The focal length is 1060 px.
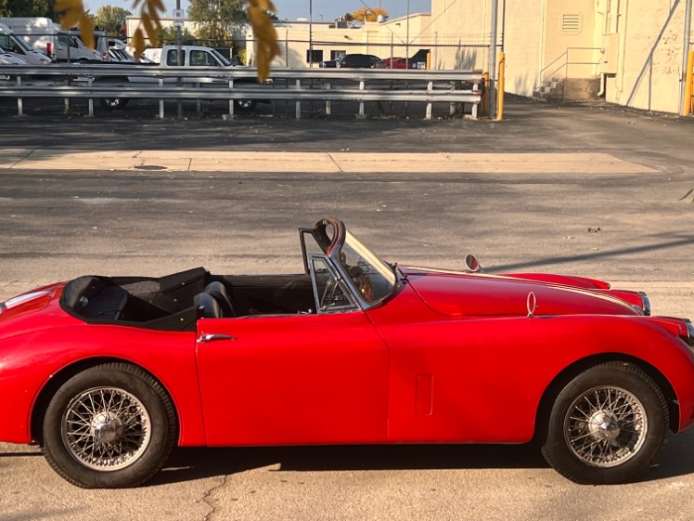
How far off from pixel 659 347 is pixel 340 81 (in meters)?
31.5

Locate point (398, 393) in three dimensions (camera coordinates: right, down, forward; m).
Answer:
(0.25, 0.66, 5.25)

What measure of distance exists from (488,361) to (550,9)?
39564 millimetres

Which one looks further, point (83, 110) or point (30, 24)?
point (30, 24)

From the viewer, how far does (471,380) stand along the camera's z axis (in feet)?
17.3

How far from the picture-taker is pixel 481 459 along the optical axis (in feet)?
19.2

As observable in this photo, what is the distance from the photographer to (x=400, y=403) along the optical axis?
5253 mm

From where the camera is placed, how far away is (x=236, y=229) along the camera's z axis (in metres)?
13.2

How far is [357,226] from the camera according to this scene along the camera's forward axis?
539 inches

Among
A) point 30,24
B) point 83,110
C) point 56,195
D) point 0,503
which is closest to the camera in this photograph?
point 0,503

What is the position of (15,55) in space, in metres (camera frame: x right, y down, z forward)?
(-11.92, -7.37, 38.27)

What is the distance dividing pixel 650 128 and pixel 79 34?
28.4 meters

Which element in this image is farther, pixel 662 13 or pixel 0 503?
pixel 662 13

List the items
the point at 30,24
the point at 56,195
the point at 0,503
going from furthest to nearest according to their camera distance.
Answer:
the point at 30,24 → the point at 56,195 → the point at 0,503

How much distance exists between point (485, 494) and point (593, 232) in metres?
8.60

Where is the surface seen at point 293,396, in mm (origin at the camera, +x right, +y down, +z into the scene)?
(-263, 667, 5219)

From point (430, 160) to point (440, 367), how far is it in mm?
16333

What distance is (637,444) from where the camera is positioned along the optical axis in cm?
539

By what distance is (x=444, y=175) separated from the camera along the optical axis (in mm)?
18901

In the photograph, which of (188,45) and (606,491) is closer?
(606,491)

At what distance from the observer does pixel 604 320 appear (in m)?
5.41

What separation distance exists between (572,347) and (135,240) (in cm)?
798

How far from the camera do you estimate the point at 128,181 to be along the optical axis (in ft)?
57.3
